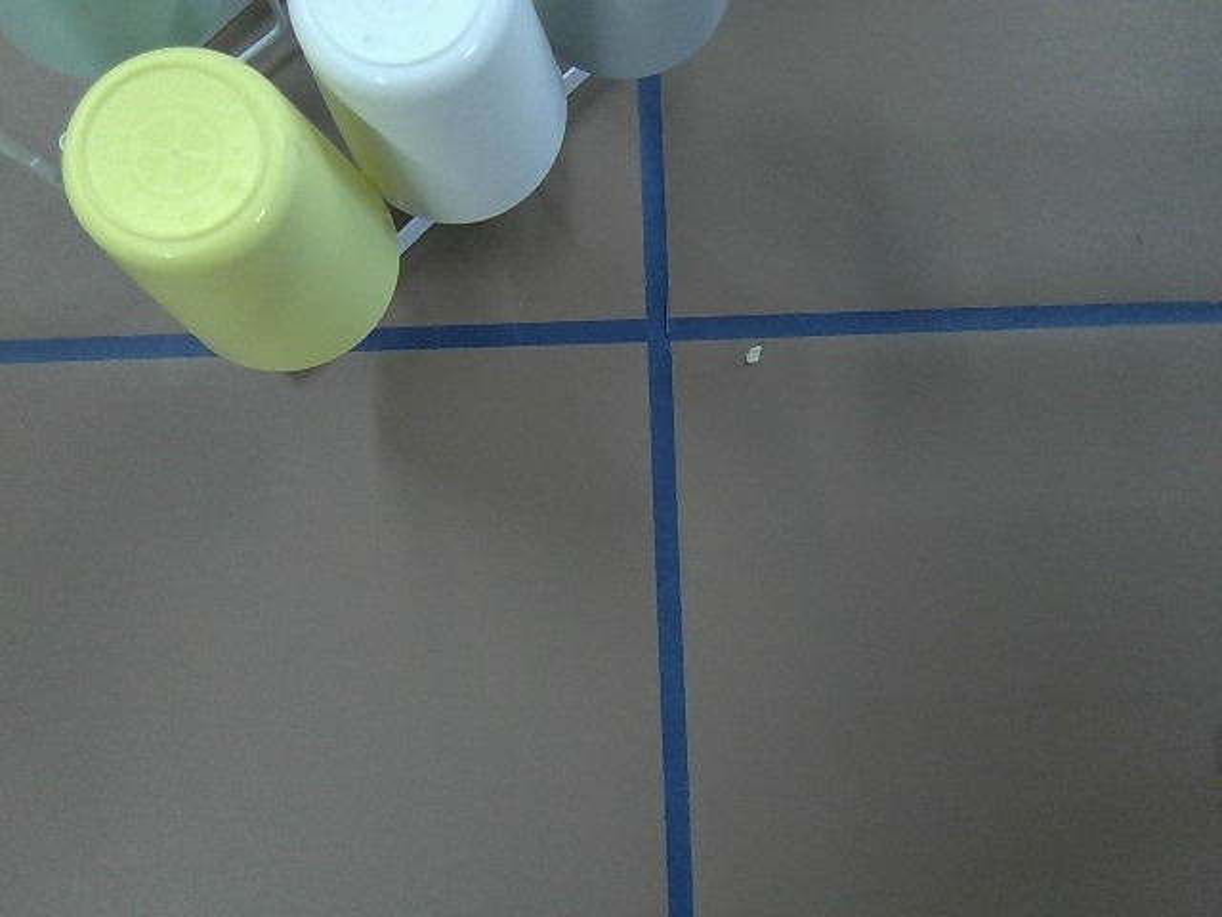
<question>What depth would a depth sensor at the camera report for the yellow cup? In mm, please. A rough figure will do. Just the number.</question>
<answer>210</answer>
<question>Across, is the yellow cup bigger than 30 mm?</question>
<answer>yes</answer>
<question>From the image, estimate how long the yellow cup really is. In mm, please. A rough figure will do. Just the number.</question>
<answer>97</answer>
